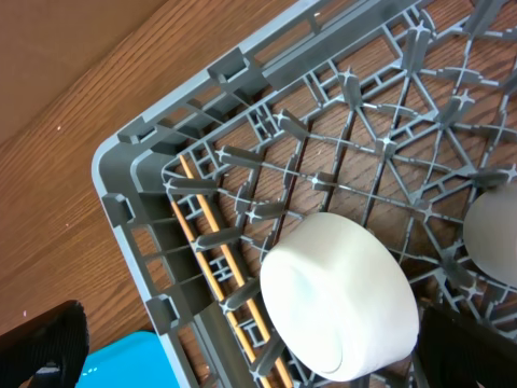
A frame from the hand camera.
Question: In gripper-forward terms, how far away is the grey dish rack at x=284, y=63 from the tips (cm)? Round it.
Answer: 23 cm

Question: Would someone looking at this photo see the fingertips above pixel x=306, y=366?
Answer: Yes

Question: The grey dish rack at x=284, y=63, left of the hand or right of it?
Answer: Right

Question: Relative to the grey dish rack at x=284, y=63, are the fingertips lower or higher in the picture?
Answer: Lower

